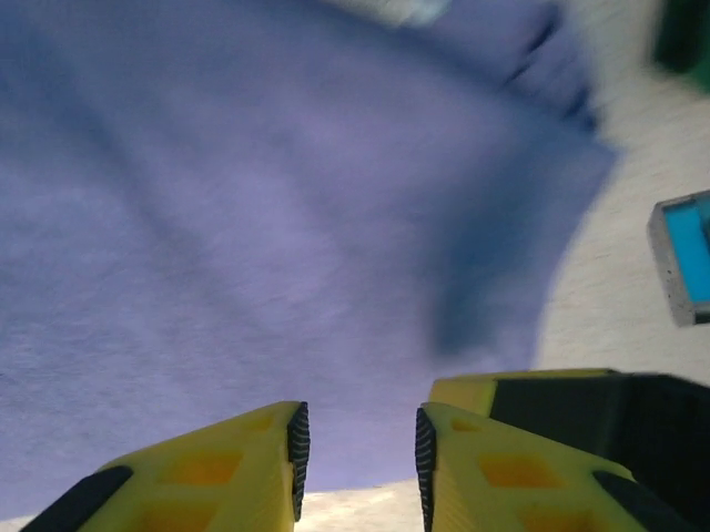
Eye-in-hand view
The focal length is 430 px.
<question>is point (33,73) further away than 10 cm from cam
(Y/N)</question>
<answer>Y</answer>
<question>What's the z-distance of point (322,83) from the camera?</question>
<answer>17.5 cm</answer>
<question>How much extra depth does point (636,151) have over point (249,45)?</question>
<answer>11.8 cm</answer>
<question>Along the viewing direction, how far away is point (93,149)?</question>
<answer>14.6 cm</answer>
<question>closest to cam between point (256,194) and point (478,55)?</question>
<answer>point (256,194)</answer>
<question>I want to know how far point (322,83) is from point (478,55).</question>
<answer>8.3 cm</answer>
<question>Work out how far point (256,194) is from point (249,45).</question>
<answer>5.5 cm</answer>
